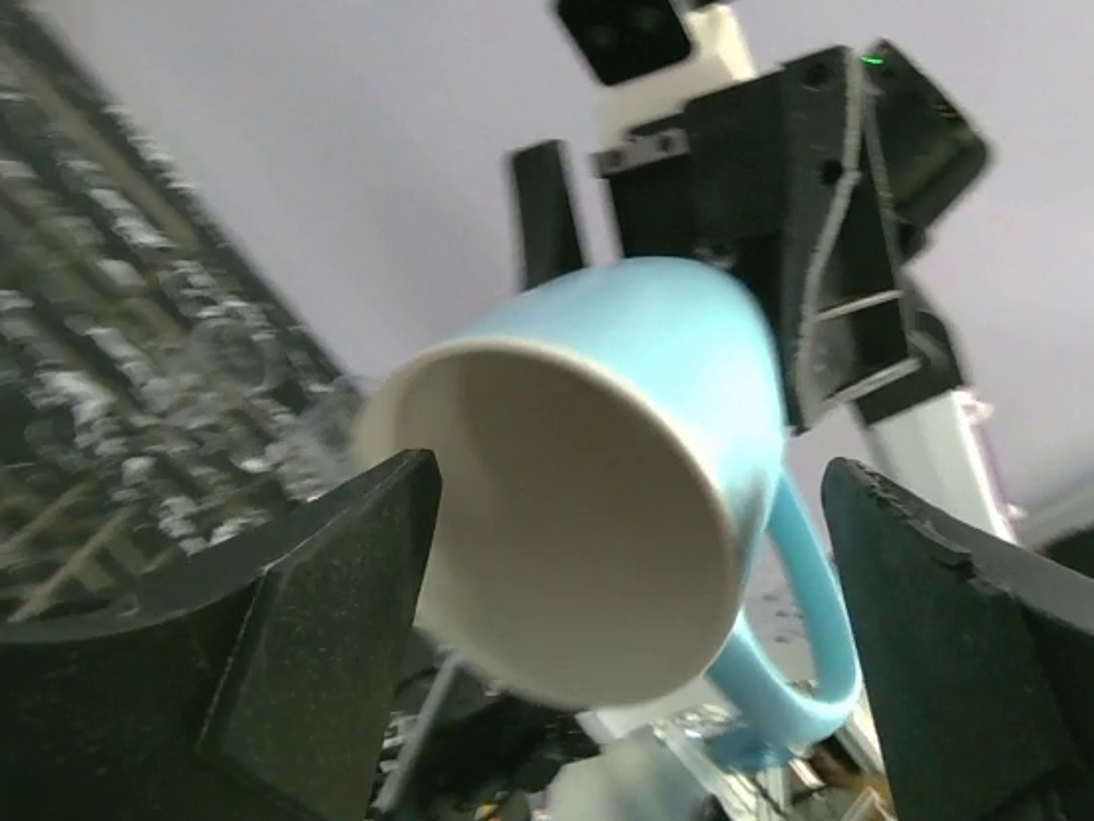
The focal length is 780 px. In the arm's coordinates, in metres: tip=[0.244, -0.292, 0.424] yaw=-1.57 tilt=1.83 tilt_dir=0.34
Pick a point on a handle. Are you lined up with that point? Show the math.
Handle: at (784, 720)
Where the gripper would land if lowered vertically: (629, 469)
Error right in the picture ≈ 0.057 m
Error up in the picture ≈ -0.017 m
Picture right, in the arm's axes = (cos(yaw), sin(yaw)) = (cos(-1.57), sin(-1.57)) = (0.001, -1.000)
Picture up, in the arm's axes = (-sin(yaw), cos(yaw)) = (1.000, 0.001)
Move = error right · picture right + error up · picture up = 0.057 · (0.001, -1.000) + (-0.017) · (1.000, 0.001) = (-0.017, -0.057) m
New position = tip + move = (0.244, -0.292) + (-0.017, -0.057) = (0.227, -0.349) m
Distance to move = √((-0.017)² + (-0.057)²) = 0.059 m
Lined up (within 0.02 m)? 0.059 ≥ 0.02, so no
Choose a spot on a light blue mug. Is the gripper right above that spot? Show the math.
Light blue mug: at (567, 601)
Where the gripper would land if lowered vertically: (629, 469)
Error right in the picture ≈ 0.018 m, ignoring height (the point only appears left of the landing spot because of the viewpoint)
Error up in the picture ≈ -0.001 m
Picture right, in the arm's axes = (cos(yaw), sin(yaw)) = (cos(-1.57), sin(-1.57)) = (0.001, -1.000)
Picture up, in the arm's axes = (-sin(yaw), cos(yaw)) = (1.000, 0.001)
Move = error right · picture right + error up · picture up = 0.018 · (0.001, -1.000) + (-0.001) · (1.000, 0.001) = (-0.001, -0.018) m
New position = tip + move = (0.244, -0.292) + (-0.001, -0.018) = (0.243, -0.310) m
Distance to move = √((-0.001)² + (-0.018)²) = 0.018 m
Lined up (within 0.02 m)? 0.018 < 0.02, so yes
